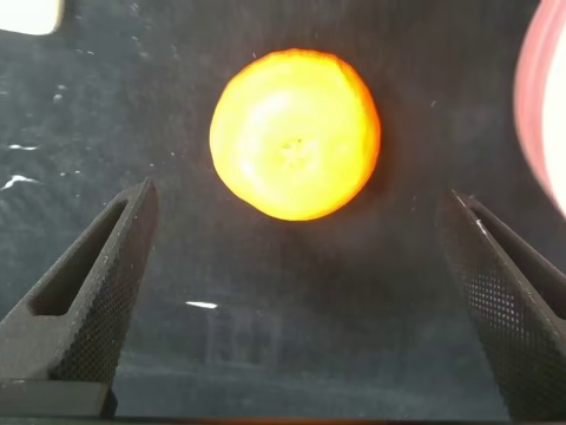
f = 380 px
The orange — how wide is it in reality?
Looks like 7.1 cm.
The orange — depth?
Its depth is about 14.9 cm.
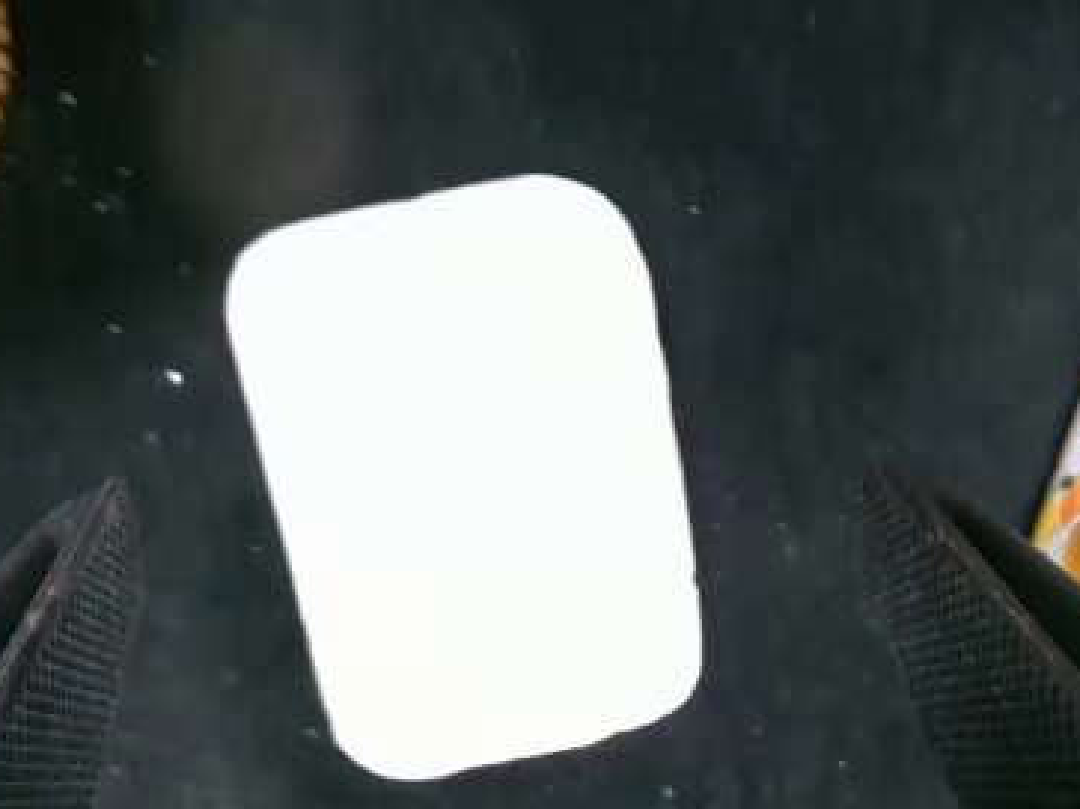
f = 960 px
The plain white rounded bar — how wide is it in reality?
Looks like 6.0 cm.
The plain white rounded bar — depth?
Its depth is about 14.0 cm.
